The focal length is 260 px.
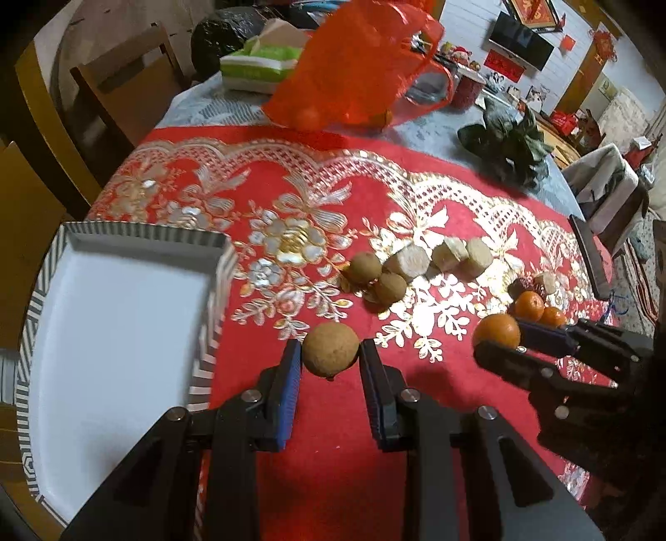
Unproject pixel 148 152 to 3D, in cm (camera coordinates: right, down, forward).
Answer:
(-24.4, -17.0, 24.6)

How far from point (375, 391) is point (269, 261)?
0.147m

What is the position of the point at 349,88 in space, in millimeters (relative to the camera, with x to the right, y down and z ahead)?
(20, -202, 213)

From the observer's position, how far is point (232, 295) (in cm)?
18.6

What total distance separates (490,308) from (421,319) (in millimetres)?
78

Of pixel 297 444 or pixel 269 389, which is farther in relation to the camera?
pixel 297 444

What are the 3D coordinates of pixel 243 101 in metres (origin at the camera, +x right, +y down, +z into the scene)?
(-0.139, -0.284, 0.315)

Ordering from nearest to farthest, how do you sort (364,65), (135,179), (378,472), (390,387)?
(390,387), (378,472), (364,65), (135,179)

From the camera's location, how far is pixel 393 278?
0.184 metres

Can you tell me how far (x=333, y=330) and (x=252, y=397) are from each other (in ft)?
0.163

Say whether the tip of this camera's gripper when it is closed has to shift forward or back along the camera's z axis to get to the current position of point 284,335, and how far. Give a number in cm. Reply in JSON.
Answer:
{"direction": "forward", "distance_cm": 4.8}

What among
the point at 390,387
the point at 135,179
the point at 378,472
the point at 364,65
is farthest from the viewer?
the point at 135,179

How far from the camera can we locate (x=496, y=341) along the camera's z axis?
125 millimetres

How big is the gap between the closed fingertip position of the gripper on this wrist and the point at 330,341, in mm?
23

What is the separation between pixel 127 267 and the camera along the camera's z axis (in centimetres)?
18.0

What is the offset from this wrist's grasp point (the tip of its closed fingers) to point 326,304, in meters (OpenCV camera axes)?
(-0.003, -0.017, 0.061)

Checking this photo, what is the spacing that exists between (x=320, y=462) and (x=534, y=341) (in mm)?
165

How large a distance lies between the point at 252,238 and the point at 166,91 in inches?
31.27

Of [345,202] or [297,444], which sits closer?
[297,444]

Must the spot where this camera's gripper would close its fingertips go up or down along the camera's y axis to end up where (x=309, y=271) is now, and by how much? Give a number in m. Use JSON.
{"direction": "up", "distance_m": 0.042}

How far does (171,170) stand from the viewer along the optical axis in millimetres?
235

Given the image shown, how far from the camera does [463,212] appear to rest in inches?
9.94

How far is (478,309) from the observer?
8.06 inches

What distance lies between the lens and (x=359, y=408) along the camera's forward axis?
163 mm

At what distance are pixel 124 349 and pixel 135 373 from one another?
23mm

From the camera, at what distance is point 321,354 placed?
0.107 meters

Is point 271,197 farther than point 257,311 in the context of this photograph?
Yes
